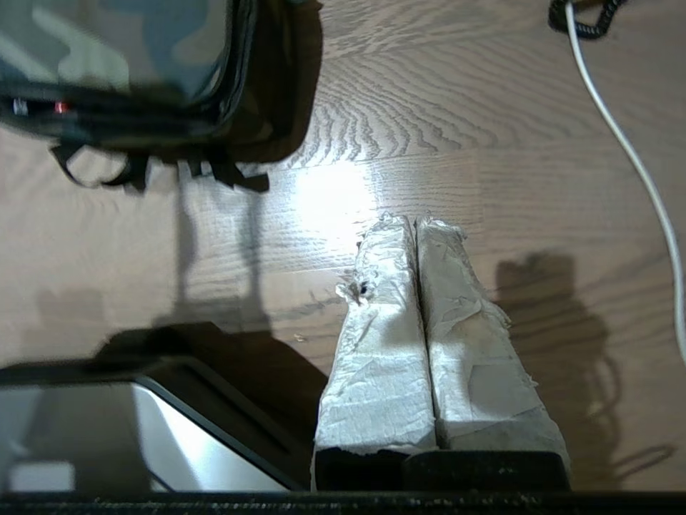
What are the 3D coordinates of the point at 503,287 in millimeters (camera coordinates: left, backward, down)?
(-199, -560, 37)

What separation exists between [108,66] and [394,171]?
320mm

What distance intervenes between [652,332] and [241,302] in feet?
1.693

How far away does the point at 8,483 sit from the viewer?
1.298ft

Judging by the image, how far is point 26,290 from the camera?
66.9 cm

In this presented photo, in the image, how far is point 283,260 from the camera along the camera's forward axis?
60.5cm

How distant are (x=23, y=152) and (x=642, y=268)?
2.694 feet

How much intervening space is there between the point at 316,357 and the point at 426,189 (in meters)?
0.257

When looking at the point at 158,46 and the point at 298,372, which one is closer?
the point at 158,46

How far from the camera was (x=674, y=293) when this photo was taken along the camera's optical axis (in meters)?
0.530

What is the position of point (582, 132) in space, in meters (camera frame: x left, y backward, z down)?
(-0.288, -0.536, -0.149)

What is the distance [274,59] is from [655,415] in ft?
2.028

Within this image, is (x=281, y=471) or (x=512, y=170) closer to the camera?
(x=281, y=471)

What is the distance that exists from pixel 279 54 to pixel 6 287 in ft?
1.661

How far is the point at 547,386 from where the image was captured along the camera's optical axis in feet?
1.847

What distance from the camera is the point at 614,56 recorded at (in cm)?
52.5

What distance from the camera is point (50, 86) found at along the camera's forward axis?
0.462 meters

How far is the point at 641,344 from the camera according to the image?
540mm

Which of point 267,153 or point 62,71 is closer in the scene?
point 62,71

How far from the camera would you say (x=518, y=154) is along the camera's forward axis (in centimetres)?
55.0

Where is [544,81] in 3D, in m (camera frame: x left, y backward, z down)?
(-0.242, -0.540, -0.211)
